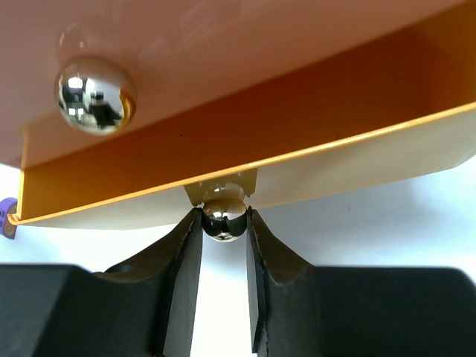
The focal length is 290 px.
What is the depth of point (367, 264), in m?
0.235
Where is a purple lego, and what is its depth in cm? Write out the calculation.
Pixel: (9, 204)
Edges: (8, 198), (8, 238)
Size in the image = 238 - 198 = 40 px
True size ≈ 6.4 cm
Depth = focal length × true size / size in the image = 290 × 6.4 / 40 = 46.4 cm
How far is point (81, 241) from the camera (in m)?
0.391
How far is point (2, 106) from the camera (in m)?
0.114
